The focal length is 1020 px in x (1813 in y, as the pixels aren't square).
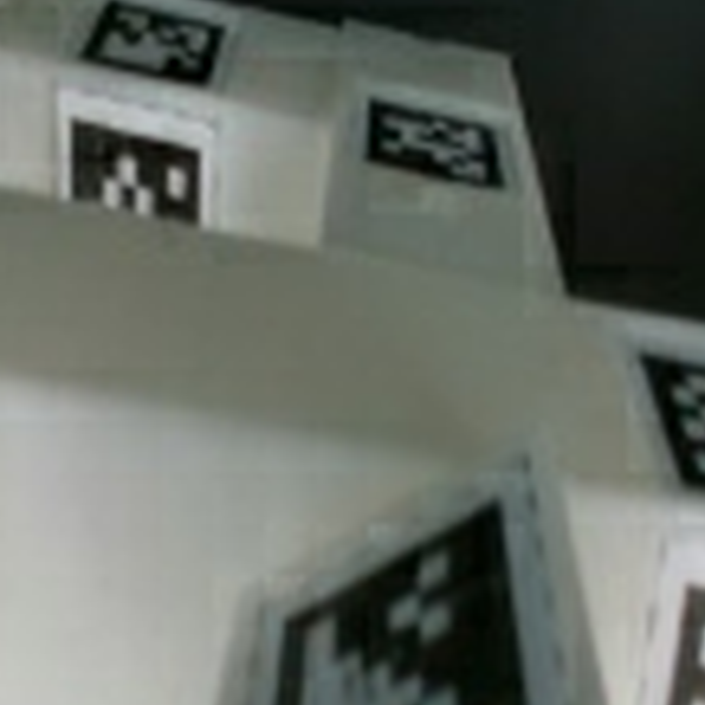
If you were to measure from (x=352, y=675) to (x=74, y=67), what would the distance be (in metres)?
0.095

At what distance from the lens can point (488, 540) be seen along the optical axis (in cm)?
8.1

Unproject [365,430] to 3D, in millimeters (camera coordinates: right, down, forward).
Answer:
(1, 4, 94)

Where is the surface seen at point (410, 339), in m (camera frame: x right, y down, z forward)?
(0.006, -0.001, 0.107)

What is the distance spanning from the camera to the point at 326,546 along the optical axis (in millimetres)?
92

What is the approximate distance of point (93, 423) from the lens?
91 mm

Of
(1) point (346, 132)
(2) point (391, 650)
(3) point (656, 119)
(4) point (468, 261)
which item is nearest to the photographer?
(2) point (391, 650)

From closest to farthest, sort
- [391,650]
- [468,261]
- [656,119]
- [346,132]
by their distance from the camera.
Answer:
[391,650], [468,261], [346,132], [656,119]

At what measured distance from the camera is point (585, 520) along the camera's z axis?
9.5cm

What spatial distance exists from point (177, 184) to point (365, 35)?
4.1 cm

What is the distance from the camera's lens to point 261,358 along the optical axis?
0.327ft

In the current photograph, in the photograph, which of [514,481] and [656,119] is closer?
[514,481]

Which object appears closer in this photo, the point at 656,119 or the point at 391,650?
the point at 391,650

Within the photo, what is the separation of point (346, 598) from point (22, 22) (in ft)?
0.329

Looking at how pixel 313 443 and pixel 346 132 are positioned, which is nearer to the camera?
pixel 313 443

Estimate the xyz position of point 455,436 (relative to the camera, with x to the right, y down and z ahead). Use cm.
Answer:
(1.0, 0.4, 9.6)

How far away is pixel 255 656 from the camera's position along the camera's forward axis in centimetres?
8.5

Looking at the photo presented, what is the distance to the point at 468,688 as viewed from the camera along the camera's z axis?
0.234 feet

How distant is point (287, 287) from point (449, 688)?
4.4 cm

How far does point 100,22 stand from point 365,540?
0.320 ft

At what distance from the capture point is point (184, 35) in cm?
17.1

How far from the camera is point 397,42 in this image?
0.600 feet
